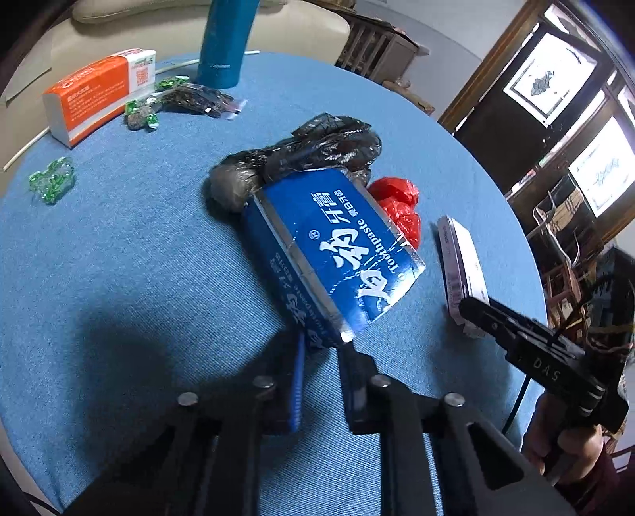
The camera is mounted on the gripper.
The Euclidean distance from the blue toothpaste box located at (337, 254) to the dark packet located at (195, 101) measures 9 inches.
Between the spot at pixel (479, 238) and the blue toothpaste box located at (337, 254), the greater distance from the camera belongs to the spot at pixel (479, 238).
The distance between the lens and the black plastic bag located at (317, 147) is 5 inches.
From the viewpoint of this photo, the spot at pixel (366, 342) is 5 inches away.
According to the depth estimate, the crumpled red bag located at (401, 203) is 5 inches from the camera.
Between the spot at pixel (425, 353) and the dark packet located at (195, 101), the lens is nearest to the spot at pixel (425, 353).
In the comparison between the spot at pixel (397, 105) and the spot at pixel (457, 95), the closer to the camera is the spot at pixel (397, 105).
